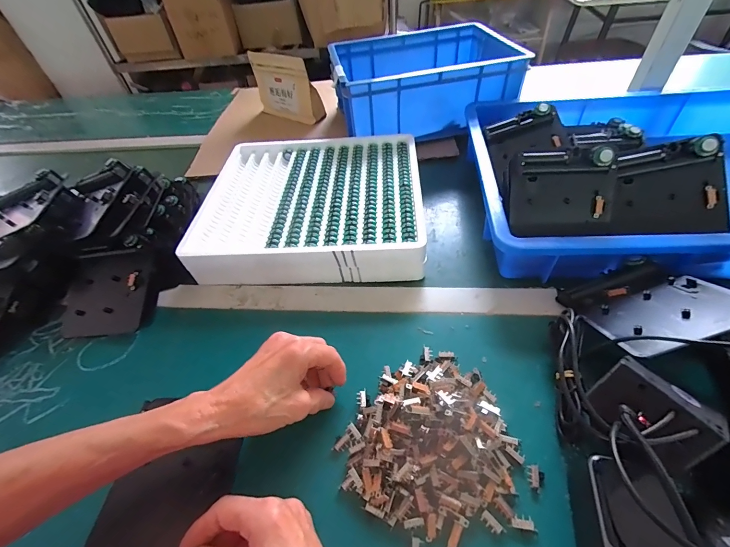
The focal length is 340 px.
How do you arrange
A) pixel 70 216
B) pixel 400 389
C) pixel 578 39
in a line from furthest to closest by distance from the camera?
pixel 578 39 > pixel 70 216 > pixel 400 389

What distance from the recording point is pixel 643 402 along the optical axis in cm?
24.7

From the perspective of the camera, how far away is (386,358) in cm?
36.5

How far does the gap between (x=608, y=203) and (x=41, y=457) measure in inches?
21.99

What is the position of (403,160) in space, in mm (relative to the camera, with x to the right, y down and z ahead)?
(62, -184, 548)

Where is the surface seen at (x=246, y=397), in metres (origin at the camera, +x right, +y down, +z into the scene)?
(-0.089, 0.094, 0.256)

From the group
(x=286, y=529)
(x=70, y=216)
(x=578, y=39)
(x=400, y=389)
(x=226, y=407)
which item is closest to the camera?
(x=286, y=529)

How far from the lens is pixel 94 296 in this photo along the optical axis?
450 millimetres

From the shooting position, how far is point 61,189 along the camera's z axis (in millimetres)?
507

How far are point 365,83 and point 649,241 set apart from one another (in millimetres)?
468

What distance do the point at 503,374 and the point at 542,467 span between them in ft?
0.28

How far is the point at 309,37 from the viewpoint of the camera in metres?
1.75

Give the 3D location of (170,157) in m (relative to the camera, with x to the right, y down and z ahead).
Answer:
(-0.484, -0.290, 0.835)

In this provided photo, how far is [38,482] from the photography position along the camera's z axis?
216 mm

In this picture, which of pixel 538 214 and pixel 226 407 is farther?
pixel 538 214

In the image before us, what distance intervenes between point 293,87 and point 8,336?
657mm

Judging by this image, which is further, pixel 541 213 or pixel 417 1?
pixel 417 1

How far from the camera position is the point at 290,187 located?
526 mm

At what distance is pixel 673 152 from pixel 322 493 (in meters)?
0.50

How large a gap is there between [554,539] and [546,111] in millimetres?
527

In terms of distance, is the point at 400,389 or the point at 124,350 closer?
the point at 400,389

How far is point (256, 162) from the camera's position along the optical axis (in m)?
0.60

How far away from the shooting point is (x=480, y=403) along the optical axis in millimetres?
314
